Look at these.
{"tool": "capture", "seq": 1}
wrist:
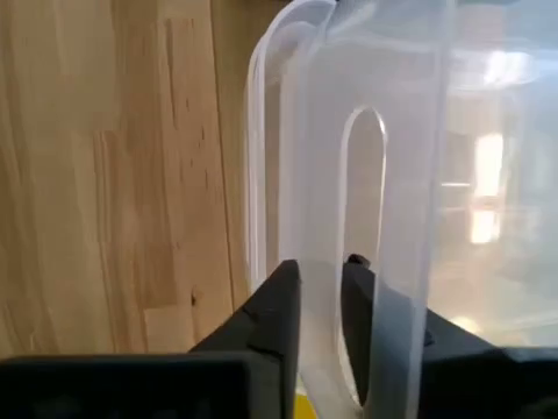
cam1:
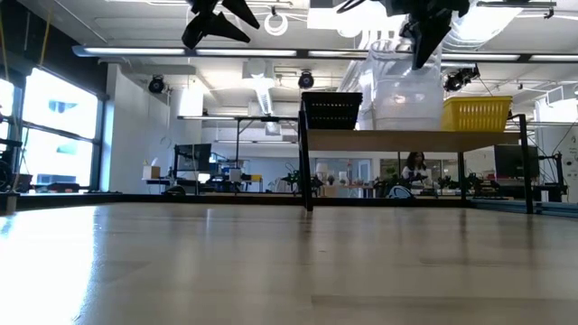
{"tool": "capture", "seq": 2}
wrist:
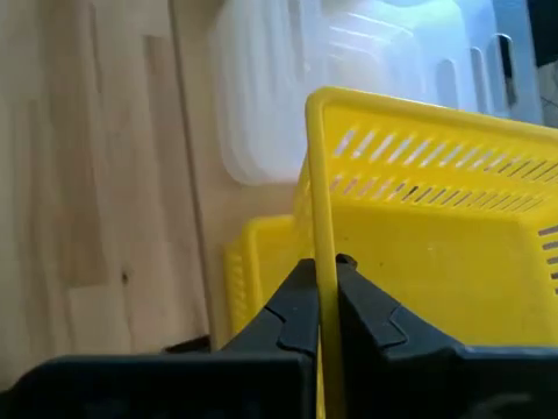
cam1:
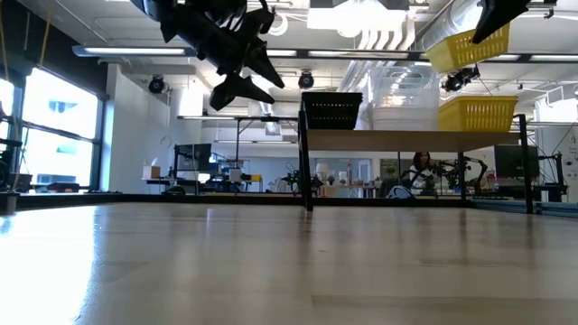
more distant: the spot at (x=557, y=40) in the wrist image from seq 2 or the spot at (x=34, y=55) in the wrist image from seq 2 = The spot at (x=557, y=40) in the wrist image from seq 2
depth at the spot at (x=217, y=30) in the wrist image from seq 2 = 25 cm
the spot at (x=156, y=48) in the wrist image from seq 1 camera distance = 34 cm
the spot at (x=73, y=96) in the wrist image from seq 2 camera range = 35 cm
